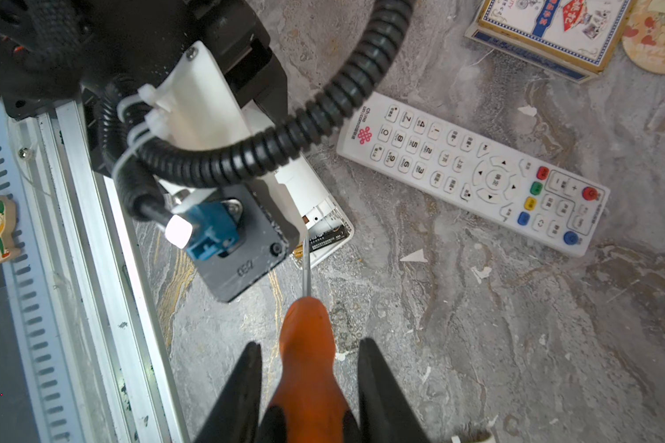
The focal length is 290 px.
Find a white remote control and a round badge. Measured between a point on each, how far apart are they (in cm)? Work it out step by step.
White remote control: at (540, 200), depth ~ 20.1 cm
Round badge: at (652, 38), depth ~ 20.5 cm
Gap in the image plane ~ 13.2 cm
Depth gap = 20.5 - 20.1 = 0.4 cm
Total distance = sqrt(gap in the image plane**2 + depth gap**2) = sqrt(13.2**2 + 0.4**2) = 13.2 cm
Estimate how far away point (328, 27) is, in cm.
24.1
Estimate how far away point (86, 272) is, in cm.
26.7
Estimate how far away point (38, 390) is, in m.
0.267
